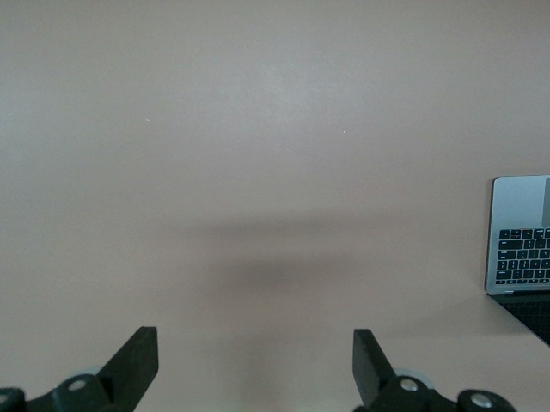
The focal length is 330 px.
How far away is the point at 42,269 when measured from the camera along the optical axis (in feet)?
1.99

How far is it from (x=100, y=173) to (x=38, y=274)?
0.757 ft

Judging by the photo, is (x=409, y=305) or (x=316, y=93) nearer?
(x=316, y=93)

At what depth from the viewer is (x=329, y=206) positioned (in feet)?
1.88

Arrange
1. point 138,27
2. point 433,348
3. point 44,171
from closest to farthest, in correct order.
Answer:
point 138,27, point 44,171, point 433,348

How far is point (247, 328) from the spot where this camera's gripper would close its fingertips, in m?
0.48

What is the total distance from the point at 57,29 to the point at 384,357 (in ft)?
2.17

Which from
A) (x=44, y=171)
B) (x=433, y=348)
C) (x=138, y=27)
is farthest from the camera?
(x=433, y=348)

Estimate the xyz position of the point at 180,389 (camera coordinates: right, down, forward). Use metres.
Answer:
(-0.189, 0.351, 0.646)

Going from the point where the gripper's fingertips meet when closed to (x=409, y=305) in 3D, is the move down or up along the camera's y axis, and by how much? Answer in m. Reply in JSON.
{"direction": "down", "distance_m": 0.111}

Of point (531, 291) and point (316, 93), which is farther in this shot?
point (531, 291)

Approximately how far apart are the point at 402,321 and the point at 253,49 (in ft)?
1.77

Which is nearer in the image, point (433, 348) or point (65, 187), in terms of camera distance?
point (65, 187)

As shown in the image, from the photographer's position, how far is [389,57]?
525 mm

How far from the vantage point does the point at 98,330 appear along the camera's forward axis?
627 millimetres

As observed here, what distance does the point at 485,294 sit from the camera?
1.952 ft

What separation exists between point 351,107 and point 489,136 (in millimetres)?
233

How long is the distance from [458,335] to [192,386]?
20.25 inches

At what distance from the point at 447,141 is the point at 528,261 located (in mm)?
260

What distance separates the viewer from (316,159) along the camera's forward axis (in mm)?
558

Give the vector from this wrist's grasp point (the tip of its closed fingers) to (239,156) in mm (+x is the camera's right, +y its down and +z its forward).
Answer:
(-54, -152, 396)

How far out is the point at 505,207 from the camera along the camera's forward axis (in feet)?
1.84

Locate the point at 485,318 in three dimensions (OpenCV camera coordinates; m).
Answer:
(0.380, 0.198, 0.602)

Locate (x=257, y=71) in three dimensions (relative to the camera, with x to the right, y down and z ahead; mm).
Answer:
(-33, -223, 534)

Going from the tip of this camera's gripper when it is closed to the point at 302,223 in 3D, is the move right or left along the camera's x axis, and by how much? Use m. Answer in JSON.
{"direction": "right", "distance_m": 0.054}

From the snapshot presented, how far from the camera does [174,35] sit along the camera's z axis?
20.70 inches

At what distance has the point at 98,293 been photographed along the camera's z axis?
0.61m
